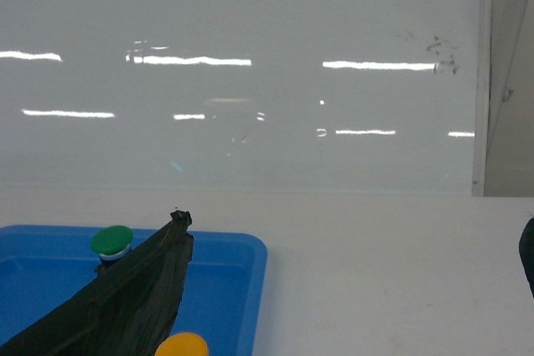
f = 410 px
Compute the depth of the box at (x=230, y=294) in camera coordinates. Answer in m. A rough figure will do. 0.42 m
Compute the depth of the yellow button at (x=180, y=352) in camera coordinates. Answer in m. A rough figure will do. 0.28 m
Compute the depth of the green button at (x=112, y=239) in camera coordinates. Answer in m. A rough figure will do. 0.38 m
How far should you strafe to line up with the green button at (x=112, y=239)? Answer in m. A rough figure will do. Left: 0.21 m
Which way is the box at (x=230, y=294) from the gripper, left or right? Left
Is the yellow button at (x=180, y=352) on the left or right of the gripper as seen in the photo? Left
